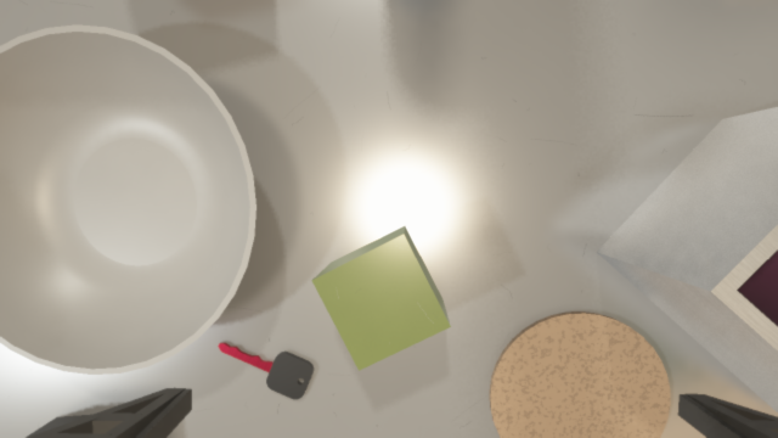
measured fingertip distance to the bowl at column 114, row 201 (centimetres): 23
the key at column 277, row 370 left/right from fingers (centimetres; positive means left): 8
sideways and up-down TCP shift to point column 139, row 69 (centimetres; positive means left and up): 14, 11
